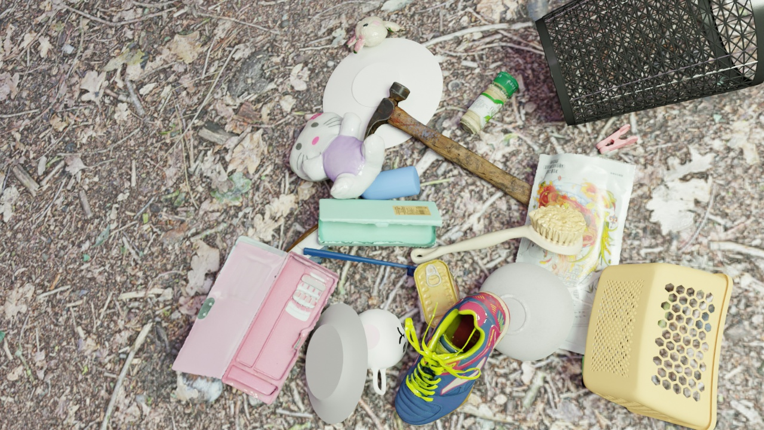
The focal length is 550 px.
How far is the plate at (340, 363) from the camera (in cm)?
80.8
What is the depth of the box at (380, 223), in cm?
84.0
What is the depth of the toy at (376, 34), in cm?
101.0
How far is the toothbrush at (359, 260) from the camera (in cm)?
85.6
